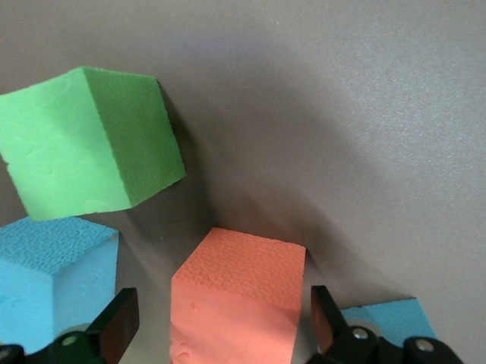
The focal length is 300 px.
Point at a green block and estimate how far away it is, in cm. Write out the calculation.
Location: (88, 144)
Edge pixels: (65, 74), (108, 211)
Apparent size = sqrt((108 - 65)**2 + (211 - 74)**2) = 144 px
Actual size ~ 5.8 cm
Depth = focal length * actual size / apparent size = 300 * 5.8 / 144 = 12.1 cm
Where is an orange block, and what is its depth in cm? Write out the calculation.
Location: (235, 307)
Edge pixels: (172, 295), (301, 299)
Apparent size = sqrt((301 - 172)**2 + (299 - 295)**2) = 129 px
Actual size ~ 5.7 cm
Depth = focal length * actual size / apparent size = 300 * 5.7 / 129 = 13.3 cm
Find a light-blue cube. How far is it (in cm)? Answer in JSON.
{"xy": [58, 263], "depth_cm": 15.7}
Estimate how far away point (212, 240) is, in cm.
16.5
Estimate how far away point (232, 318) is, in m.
0.13
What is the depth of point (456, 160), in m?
0.14
